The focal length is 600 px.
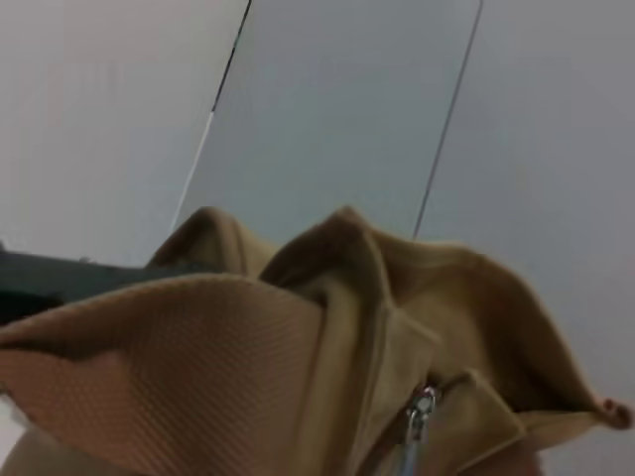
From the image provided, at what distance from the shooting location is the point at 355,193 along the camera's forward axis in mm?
697

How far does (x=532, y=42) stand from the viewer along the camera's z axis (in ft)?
2.08

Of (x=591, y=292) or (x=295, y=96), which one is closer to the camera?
(x=591, y=292)

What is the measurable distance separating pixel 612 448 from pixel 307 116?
50.1 cm

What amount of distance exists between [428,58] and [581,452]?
1.452 feet

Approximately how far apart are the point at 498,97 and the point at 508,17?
3.70 inches

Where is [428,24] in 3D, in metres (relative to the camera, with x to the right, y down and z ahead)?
(0.122, -0.253, 0.711)

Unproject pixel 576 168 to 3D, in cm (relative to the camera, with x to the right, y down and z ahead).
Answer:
(24.0, -6.8, 57.5)

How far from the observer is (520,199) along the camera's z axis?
1.959ft

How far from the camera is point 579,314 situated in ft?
1.77

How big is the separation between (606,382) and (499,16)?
1.305 ft

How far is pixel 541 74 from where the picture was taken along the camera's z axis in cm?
62.0

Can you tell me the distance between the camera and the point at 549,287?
0.56 metres

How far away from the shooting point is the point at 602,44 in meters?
0.59

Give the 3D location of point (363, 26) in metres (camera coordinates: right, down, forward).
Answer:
(0.050, -0.270, 0.764)

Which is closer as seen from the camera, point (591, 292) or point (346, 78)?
point (591, 292)

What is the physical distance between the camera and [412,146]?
2.218 feet

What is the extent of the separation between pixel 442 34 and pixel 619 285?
1.137 feet

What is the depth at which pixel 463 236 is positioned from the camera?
618 millimetres

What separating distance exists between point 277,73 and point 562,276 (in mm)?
467

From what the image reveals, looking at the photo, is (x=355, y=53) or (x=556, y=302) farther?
(x=355, y=53)
